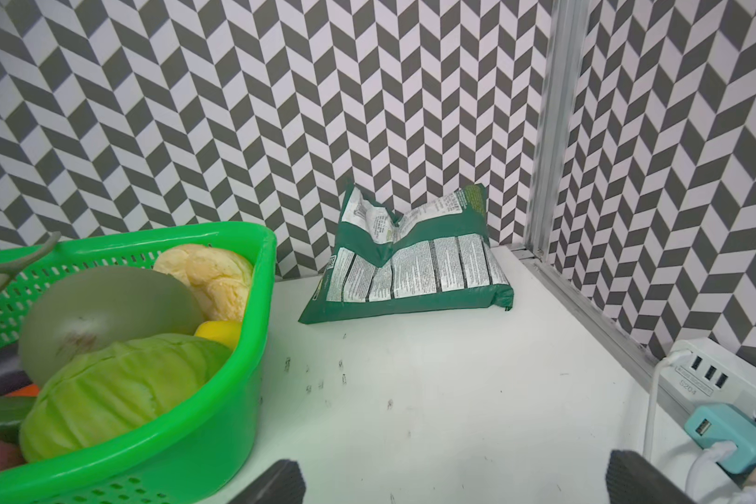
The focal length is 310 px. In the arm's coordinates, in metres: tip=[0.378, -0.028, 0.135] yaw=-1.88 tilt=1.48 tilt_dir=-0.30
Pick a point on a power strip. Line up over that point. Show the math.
Power strip: pixel (735, 384)
Going straight down, the gripper lands: below the image
Gap right in the image ≈ 0.236 m
Gap up in the image ≈ 0.116 m
Image right, in the arm's axes = (cos(yaw), sin(yaw)) = (cos(-1.88), sin(-1.88)) = (-0.304, -0.953)
Image up, in the arm's axes = (-sin(yaw), cos(yaw)) = (0.953, -0.304)
Move = gap right × image right + gap up × image up = 0.236 × (-0.304, -0.953) + 0.116 × (0.953, -0.304) = (0.039, -0.260) m
Target = tip + move = (0.378, -0.028) + (0.039, -0.260) = (0.417, -0.288) m
Distance to move = √(0.039² + (-0.260)²) = 0.263 m
Already lined up (within 0.02 m)? 0.263 ≥ 0.02, so no
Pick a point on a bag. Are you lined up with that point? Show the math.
Bag: pixel (411, 268)
Going straight down, the gripper lands: below the image
Gap right in the image ≈ -0.020 m
Gap up in the image ≈ 0.262 m
Image right, in the arm's axes = (cos(yaw), sin(yaw)) = (cos(-1.88), sin(-1.88)) = (-0.304, -0.953)
Image up, in the arm's axes = (-sin(yaw), cos(yaw)) = (0.953, -0.304)
Move = gap right × image right + gap up × image up = -0.020 × (-0.304, -0.953) + 0.262 × (0.953, -0.304) = (0.256, -0.061) m
Target = tip + move = (0.378, -0.028) + (0.256, -0.061) = (0.634, -0.089) m
Distance to move = √(0.256² + (-0.061)²) = 0.263 m
Lined up (within 0.02 m)? 0.263 ≥ 0.02, so no
